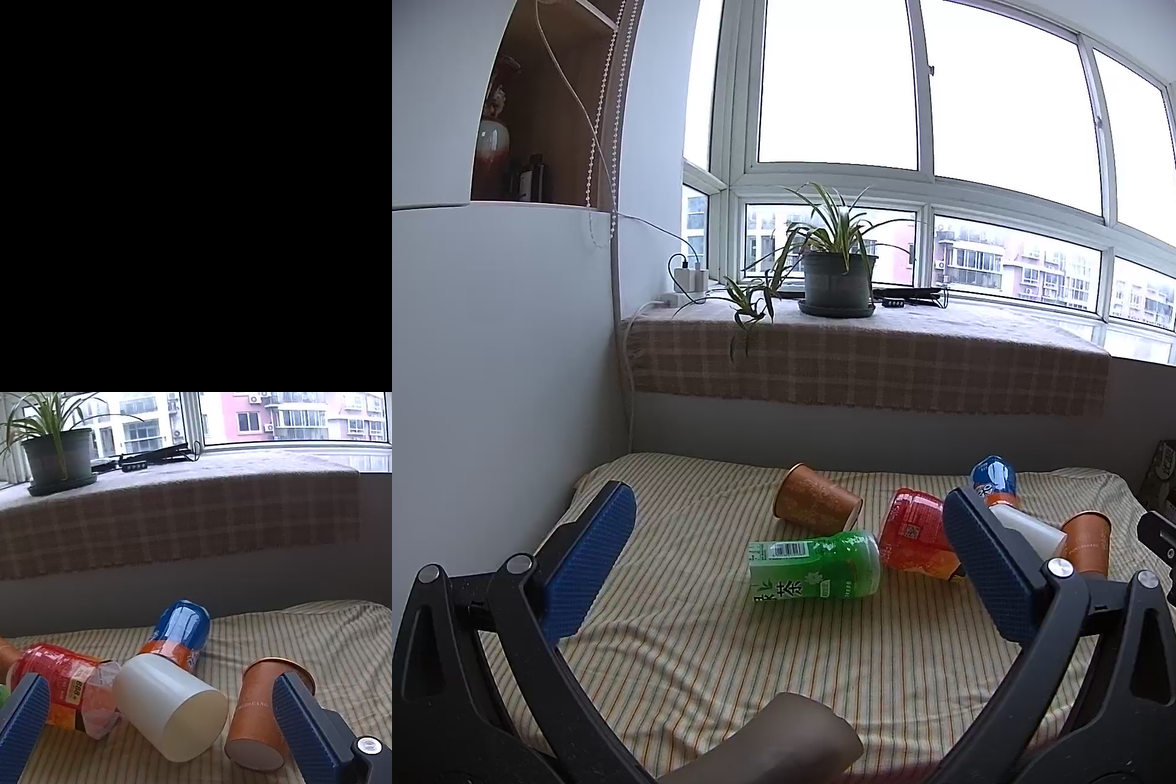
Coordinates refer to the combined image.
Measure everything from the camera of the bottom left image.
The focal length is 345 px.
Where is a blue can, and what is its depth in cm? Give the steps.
Pixel: (180, 631)
Endpoints: (156, 624), (204, 647)
Span in the image = sqrt((204 - 156)^2 + (647 - 624)^2) = 53 px
Physical span: about 6.0 cm
Distance from the camera = focal length * physical span / span in the image = 345 * 6.0 / 53 = 39.1 cm
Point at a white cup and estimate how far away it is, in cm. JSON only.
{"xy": [168, 710], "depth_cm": 25.2}
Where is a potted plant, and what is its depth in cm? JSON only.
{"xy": [57, 459], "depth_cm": 60.5}
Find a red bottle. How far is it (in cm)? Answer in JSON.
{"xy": [62, 688], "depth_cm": 28.8}
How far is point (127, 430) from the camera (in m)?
1.201
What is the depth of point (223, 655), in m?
0.408
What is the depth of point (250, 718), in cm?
24.9
